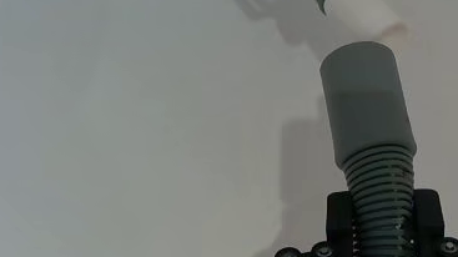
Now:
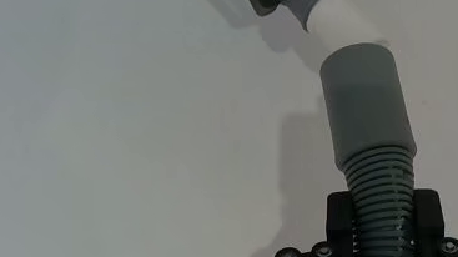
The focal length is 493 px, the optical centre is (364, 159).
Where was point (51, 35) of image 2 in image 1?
[76, 15]
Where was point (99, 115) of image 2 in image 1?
[121, 92]
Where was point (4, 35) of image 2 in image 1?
[30, 14]
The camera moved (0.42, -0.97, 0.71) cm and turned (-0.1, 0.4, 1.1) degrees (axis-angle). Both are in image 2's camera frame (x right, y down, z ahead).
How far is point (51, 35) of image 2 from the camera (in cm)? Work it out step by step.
Match in image 1: (76, 15)
Lens distortion: small
With the camera's turn undone = (76, 15) rotated by (0.1, -0.4, -1.1) degrees = (68, 19)
Shift in x = 68 − 51 = 17 px
Pixels from centre = 68 − 364 = -296 px
Depth = (focal length × move right − pixels from centre × move ahead) / shift = (493 × 0.42 − (-296) × 0.71) / 17 = (207.06 − (-210.16)) / 17 = 417.22 / 17 = 24.5 cm
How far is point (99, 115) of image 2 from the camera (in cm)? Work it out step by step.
Match in image 1: (121, 92)
Lens distortion: small
With the camera's turn undone = (121, 92) rotated by (0.1, -0.4, -1.1) degrees = (115, 96)
Shift in y = 96 − 115 = -19 px
Pixels from centre = 96 − 159 = -63 px
Depth = (focal length × move down − pixels from centre × move ahead) / shift = (493 × (-0.97) − (-63) × 0.71) / (-19) = (-478.21 − (-44.73)) / (-19) = -433.48 / (-19) = 22.8 cm
